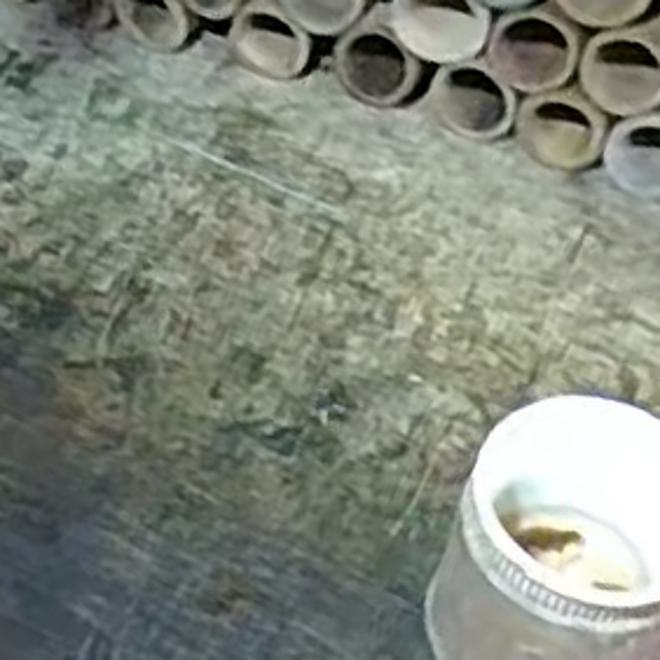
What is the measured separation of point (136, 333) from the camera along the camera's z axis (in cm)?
74.6

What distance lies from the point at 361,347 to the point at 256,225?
112 millimetres

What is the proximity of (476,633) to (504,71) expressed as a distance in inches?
14.92

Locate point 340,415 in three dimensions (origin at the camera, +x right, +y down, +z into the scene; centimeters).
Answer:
(0.5, 4.5, 71.1)

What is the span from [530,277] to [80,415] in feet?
0.889

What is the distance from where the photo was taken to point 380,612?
637mm

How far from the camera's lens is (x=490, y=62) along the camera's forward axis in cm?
82.3

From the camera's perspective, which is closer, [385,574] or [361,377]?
[385,574]

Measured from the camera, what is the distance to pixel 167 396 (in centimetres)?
71.8

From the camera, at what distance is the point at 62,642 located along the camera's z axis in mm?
617

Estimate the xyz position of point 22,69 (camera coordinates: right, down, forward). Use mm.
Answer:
(-206, -175, 901)

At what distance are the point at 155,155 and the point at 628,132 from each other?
11.11 inches

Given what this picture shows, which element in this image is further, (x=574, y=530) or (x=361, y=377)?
(x=361, y=377)

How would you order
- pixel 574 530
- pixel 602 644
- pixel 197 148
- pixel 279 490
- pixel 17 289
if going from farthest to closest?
1. pixel 197 148
2. pixel 17 289
3. pixel 279 490
4. pixel 574 530
5. pixel 602 644

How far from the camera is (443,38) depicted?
83.5 cm

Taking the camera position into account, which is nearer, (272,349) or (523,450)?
(523,450)

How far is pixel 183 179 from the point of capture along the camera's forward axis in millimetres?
832

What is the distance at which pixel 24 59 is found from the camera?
90.6 cm

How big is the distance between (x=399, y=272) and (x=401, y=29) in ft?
0.521

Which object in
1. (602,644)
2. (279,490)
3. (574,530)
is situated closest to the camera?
(602,644)

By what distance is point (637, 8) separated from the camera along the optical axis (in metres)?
0.769

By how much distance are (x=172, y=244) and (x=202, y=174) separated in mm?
63

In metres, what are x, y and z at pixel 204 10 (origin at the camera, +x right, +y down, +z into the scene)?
(-0.082, -0.204, 0.881)
